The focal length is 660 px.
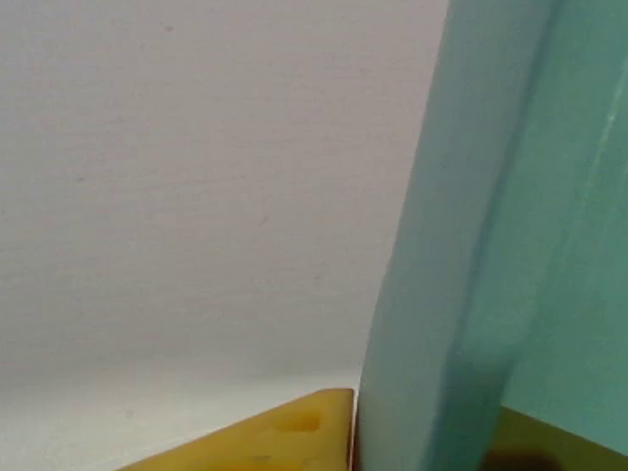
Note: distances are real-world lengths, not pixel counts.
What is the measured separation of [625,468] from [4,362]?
116 millimetres

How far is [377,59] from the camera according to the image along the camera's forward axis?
17.7cm

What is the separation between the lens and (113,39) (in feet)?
0.500

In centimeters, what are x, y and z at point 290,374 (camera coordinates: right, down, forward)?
(-0.5, 3.2, 15.7)

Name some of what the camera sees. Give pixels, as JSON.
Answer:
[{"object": "box", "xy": [475, 276]}]

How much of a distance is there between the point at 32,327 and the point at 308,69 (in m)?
0.088

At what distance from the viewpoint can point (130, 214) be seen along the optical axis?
0.488ft

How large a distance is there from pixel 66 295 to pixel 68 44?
0.056 metres

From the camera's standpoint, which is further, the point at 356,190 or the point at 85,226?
the point at 356,190

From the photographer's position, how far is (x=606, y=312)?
129 mm

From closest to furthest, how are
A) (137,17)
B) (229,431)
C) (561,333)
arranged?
(229,431) → (561,333) → (137,17)

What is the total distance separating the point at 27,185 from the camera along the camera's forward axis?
142 millimetres

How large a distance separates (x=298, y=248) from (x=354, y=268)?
1.5cm

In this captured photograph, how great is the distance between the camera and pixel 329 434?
0.076 meters

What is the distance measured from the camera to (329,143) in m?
0.169

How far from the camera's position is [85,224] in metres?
0.145

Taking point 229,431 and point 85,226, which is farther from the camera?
point 85,226

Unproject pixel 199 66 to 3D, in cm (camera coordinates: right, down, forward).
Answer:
(-2.8, -4.1, 15.9)
